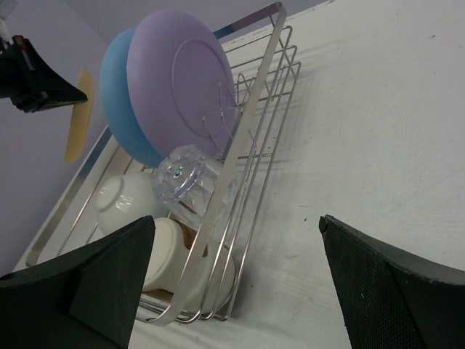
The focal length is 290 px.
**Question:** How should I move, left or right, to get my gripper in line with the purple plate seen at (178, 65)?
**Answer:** left

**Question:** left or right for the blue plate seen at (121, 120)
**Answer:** left

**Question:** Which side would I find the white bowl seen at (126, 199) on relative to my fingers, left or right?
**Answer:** left

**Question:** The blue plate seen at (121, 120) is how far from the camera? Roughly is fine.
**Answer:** 0.34 metres

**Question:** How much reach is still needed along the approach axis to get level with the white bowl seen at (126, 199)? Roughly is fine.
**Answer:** 0.14 metres

